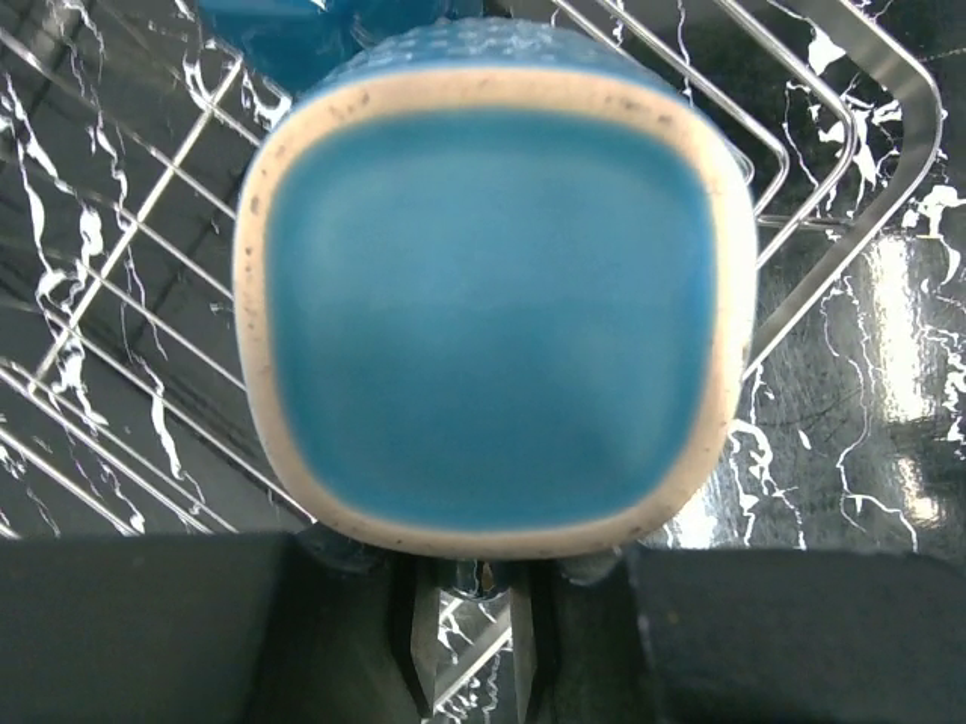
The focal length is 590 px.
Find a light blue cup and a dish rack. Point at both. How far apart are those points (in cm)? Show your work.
Light blue cup: at (498, 245), depth ≈ 6.1 cm
Dish rack: at (82, 278), depth ≈ 29.0 cm
Difference across the image ≈ 20.5 cm
Depth difference = 29.0 - 6.1 = 22.9 cm
Straight-line distance = √(difference across the image² + depth difference²) = √(20.5² + 22.9²) = 30.7 cm
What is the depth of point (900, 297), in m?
0.262
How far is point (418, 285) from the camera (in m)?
0.062
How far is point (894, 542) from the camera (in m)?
0.282
